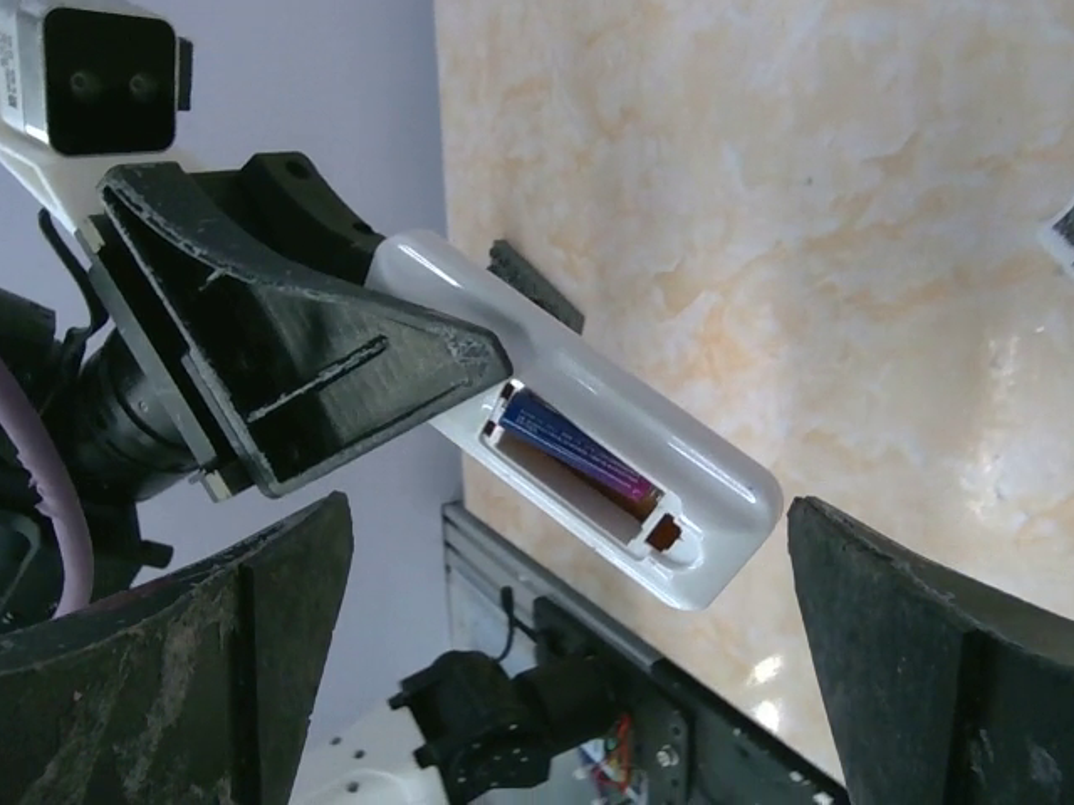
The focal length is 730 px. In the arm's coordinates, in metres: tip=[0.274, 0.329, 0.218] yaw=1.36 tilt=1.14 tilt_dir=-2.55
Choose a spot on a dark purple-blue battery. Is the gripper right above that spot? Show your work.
Dark purple-blue battery: pixel (531, 420)
Spot straight below the gripper: (769, 467)
Gap right in the picture ~ -0.044 m
Gap up in the picture ~ 0.009 m
Picture right, in the arm's axes = (cos(yaw), sin(yaw)) = (cos(1.36), sin(1.36)) = (0.209, 0.978)
Picture up, in the arm's axes = (-sin(yaw), cos(yaw)) = (-0.978, 0.209)
Move = gap right * picture right + gap up * picture up = -0.044 * (0.209, 0.978) + 0.009 * (-0.978, 0.209) = (-0.018, -0.041) m
Goal = tip + move = (0.274, 0.329) + (-0.018, -0.041) = (0.256, 0.288) m
Length of the move = sqrt((-0.018)**2 + (-0.041)**2) = 0.045 m
Lined up (within 0.02 m)? 0.045 >= 0.02, so no
